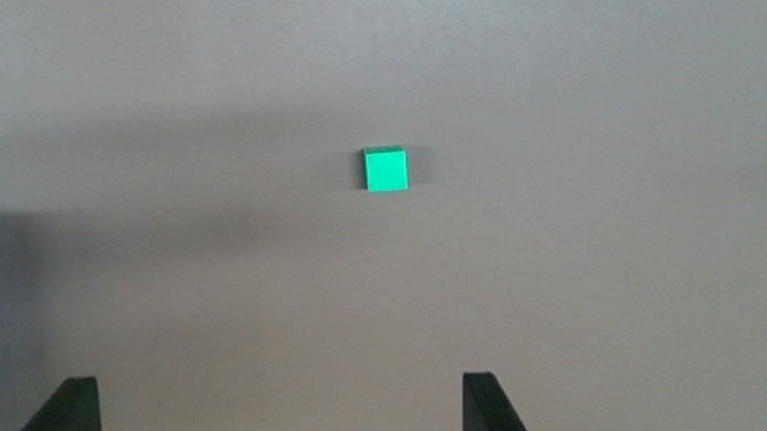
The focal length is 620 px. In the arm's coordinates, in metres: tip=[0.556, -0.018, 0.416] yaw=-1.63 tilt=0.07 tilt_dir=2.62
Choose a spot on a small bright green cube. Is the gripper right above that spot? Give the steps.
Small bright green cube: pixel (385, 159)
Spot straight below the gripper: (322, 144)
Offset right in the image: about 0.058 m
Offset up in the image: about -0.010 m
Image right, in the arm's axes = (cos(yaw), sin(yaw)) = (cos(-1.63), sin(-1.63)) = (-0.059, -0.998)
Image up, in the arm's axes = (-sin(yaw), cos(yaw)) = (0.998, -0.059)
Move = offset right * image right + offset up * image up = 0.058 * (-0.059, -0.998) + (-0.010) * (0.998, -0.059) = (-0.013, -0.057) m
Target = tip + move = (0.556, -0.018) + (-0.013, -0.057) = (0.543, -0.075) m
Distance to move = sqrt((-0.013)^2 + (-0.057)^2) = 0.058 m
Lined up (within 0.02 m)? 0.058 >= 0.02, so no
